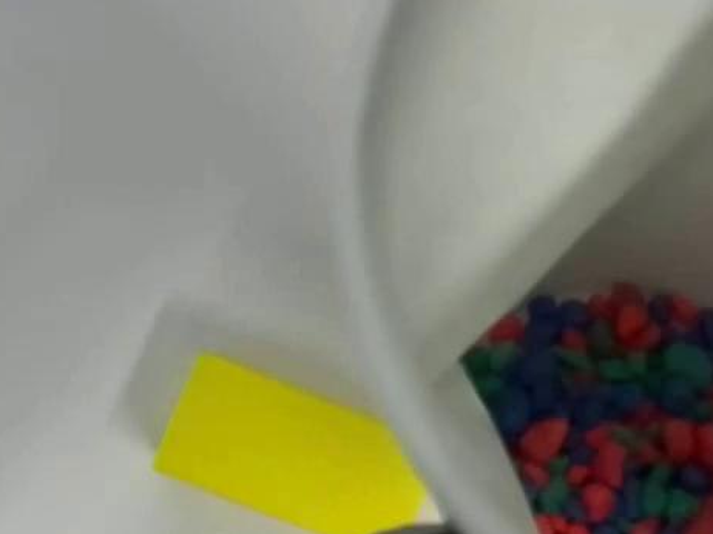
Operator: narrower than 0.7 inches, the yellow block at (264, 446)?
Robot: No.
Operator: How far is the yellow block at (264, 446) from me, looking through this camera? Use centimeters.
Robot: Roughly 24.9 centimeters.
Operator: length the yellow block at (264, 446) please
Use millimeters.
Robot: Roughly 58 millimeters.
